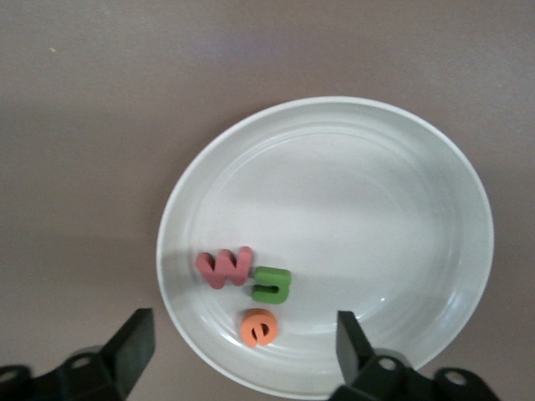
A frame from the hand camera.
wrist view, fingers at the glossy round beige plate at column 376, row 166, up or down?
(1) down
(2) up
2
Which way is the glossy round beige plate at column 376, row 166 from the gripper, left or right?
(1) left
(2) right
2
What forward advance puts the fingertips level with the glossy round beige plate at column 376, row 166?
(1) 39mm
(2) 19mm
1
